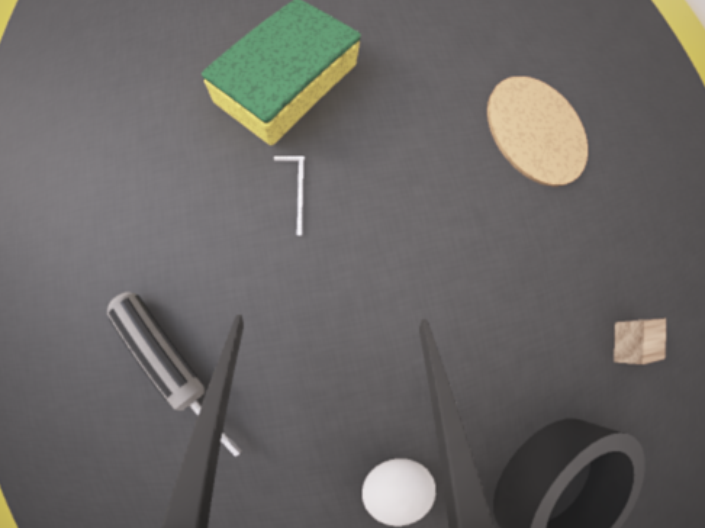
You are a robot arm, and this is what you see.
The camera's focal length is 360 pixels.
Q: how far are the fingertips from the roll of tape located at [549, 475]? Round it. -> 16 centimetres
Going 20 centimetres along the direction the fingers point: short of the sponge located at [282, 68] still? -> no
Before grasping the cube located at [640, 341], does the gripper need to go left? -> no
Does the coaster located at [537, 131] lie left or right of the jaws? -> right
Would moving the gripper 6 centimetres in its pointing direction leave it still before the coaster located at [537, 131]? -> yes
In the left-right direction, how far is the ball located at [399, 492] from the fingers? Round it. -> right by 3 centimetres
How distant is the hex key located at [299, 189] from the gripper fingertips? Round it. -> 9 centimetres
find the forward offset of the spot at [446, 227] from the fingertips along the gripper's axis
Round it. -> 8 centimetres
